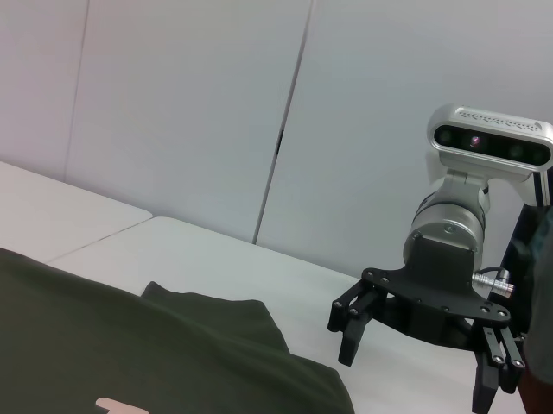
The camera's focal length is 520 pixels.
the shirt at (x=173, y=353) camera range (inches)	21
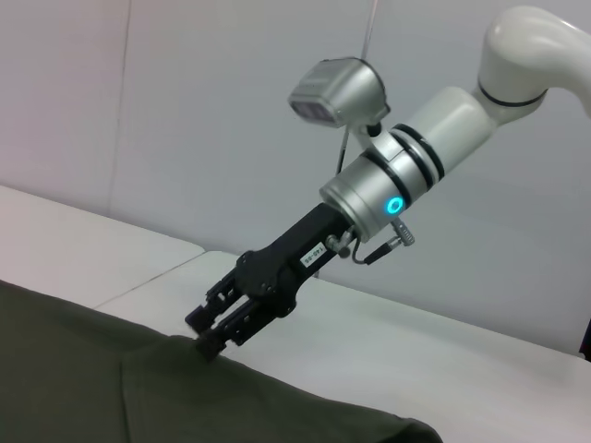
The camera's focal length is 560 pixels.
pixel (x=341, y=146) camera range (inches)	33
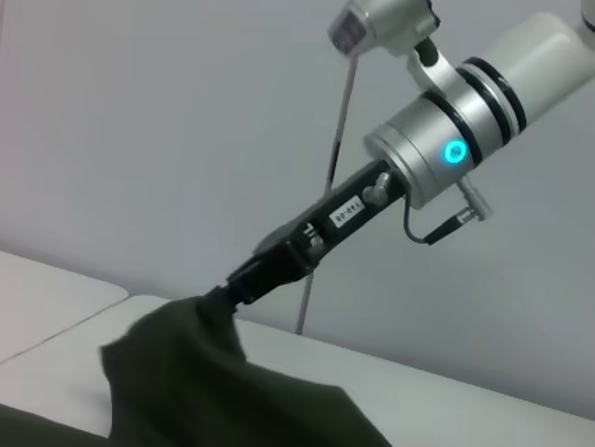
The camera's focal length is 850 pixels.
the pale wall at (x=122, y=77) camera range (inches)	35
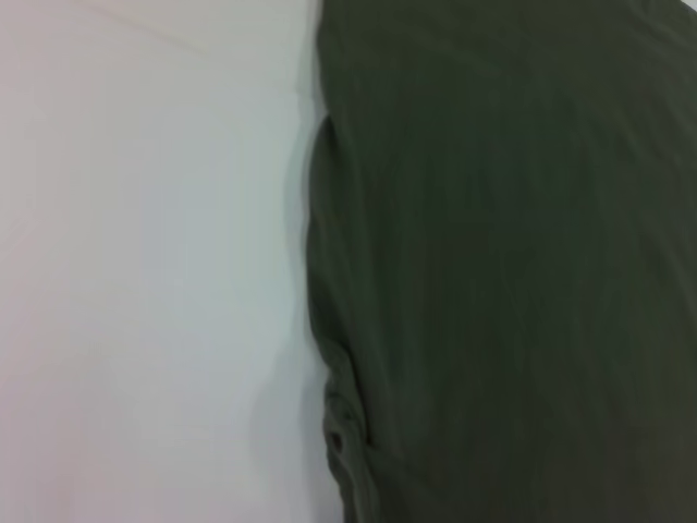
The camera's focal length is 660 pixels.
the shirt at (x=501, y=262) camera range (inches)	12
